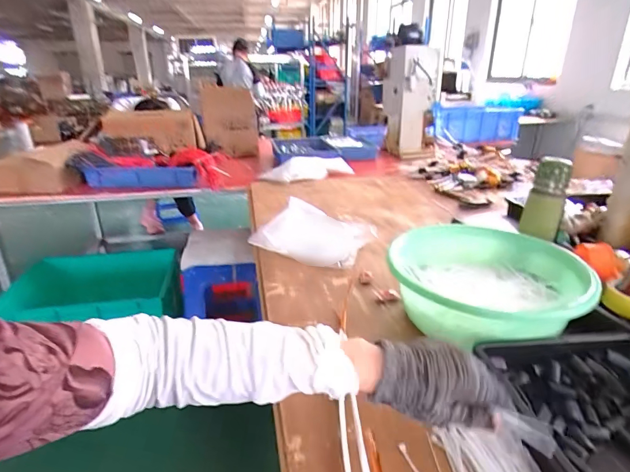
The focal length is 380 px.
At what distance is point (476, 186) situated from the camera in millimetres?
1407

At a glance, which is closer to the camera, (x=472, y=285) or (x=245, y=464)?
(x=472, y=285)

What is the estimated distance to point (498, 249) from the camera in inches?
28.33

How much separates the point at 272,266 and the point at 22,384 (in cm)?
61.5

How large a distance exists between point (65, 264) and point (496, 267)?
5.299ft

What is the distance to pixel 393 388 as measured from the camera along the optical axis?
0.33 metres

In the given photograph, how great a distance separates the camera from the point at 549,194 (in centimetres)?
74.6

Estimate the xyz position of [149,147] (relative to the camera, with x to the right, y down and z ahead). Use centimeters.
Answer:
(-71.2, -38.0, 165.0)

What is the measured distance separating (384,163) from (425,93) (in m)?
0.39

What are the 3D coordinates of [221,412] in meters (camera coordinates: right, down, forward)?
(-0.302, 0.573, 1.248)

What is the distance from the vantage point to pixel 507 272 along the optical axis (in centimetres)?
70.7

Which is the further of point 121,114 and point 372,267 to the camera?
point 121,114

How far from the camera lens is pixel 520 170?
4.682ft

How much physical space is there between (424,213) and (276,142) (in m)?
0.95

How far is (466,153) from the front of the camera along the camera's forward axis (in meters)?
1.52

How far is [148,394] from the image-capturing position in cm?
33.8

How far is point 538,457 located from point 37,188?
5.276ft

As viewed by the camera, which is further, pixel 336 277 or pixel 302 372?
pixel 336 277

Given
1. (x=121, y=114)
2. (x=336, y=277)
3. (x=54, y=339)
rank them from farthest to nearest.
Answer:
(x=121, y=114), (x=336, y=277), (x=54, y=339)

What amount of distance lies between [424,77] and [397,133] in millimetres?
701

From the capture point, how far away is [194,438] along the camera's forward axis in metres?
1.22

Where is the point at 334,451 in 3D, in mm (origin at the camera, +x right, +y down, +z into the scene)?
(23, 255, 454)

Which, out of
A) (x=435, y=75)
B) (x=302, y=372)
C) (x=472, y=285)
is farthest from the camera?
(x=435, y=75)
